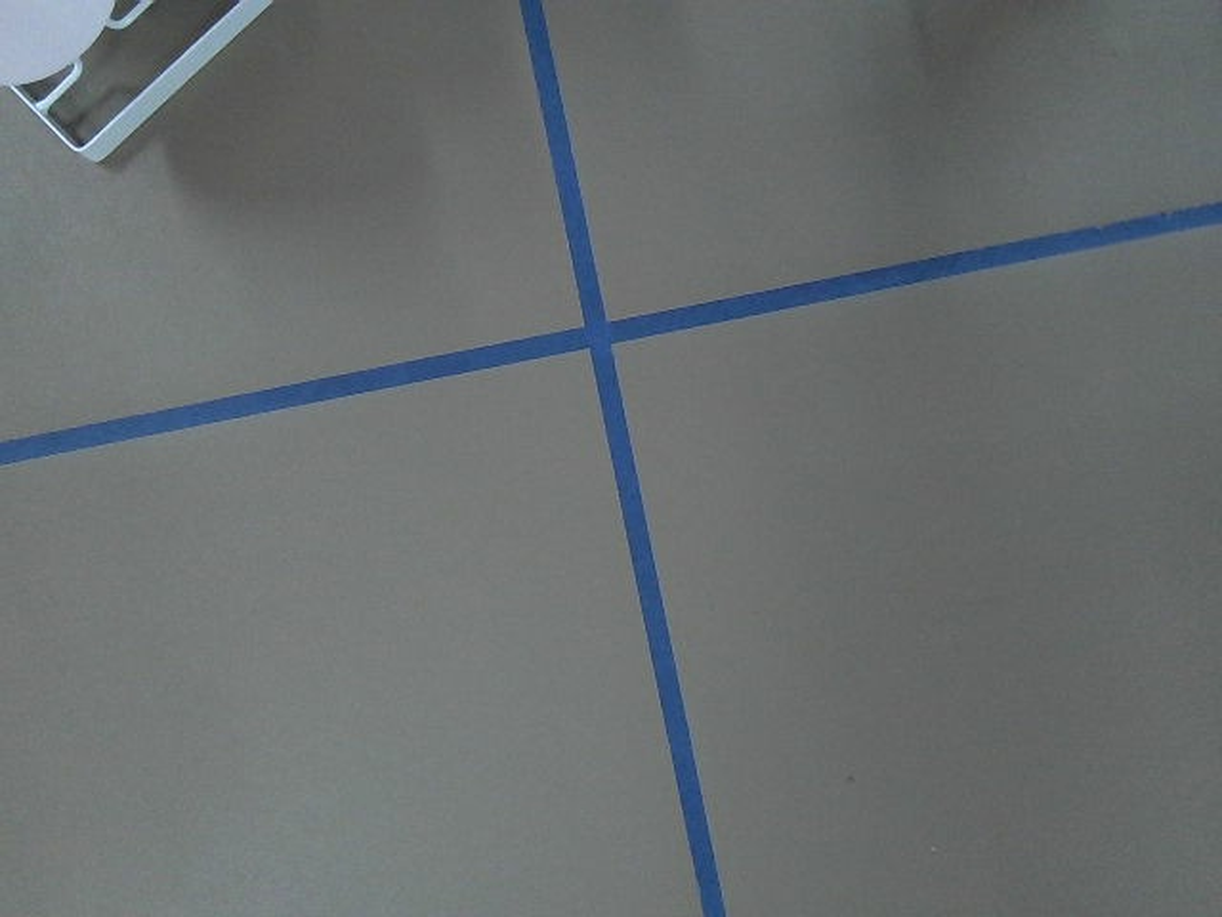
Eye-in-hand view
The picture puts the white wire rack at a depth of 384 millimetres.
